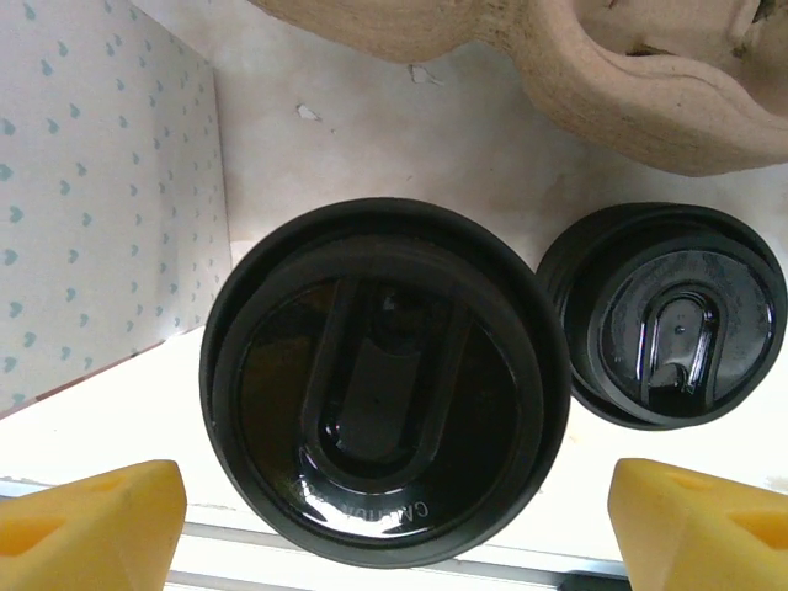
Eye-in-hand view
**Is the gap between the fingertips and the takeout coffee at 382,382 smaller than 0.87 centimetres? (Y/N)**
N.

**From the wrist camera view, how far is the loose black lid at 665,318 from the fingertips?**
Approx. 5.0 inches.

